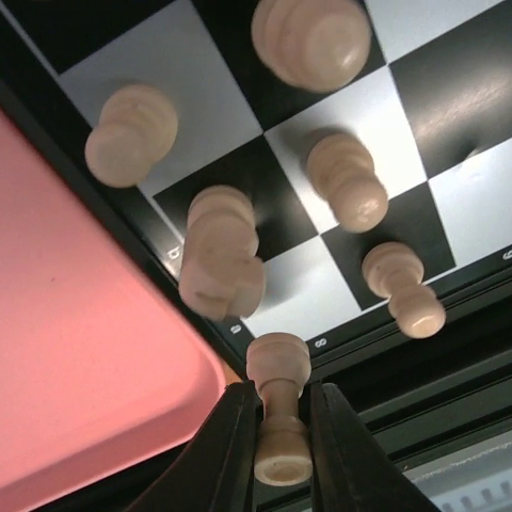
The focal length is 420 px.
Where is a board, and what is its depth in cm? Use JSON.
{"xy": [484, 106], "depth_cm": 10.0}
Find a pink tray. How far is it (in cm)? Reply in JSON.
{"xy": [77, 376], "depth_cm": 14.8}
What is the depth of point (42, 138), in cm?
9.3
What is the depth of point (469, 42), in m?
0.092
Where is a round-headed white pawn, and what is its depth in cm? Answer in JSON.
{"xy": [133, 133], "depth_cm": 7.2}
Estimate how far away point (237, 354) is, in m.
0.134
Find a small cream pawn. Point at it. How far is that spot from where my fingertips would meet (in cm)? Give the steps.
Where the fingertips would meet: at (283, 408), depth ≈ 9.5 cm
Small cream pawn: at (278, 360), depth ≈ 10.5 cm
Forward = object depth − fingertip depth = 10.5 − 9.5 = 1.0 cm
Right of the fingertips ≈ -0.1 cm
Down from the fingertips ≈ -0.9 cm
Total distance = √(forward² + right² + down²) = √(1.0² + (-0.1)² + (-0.9)²) = 1.3 cm
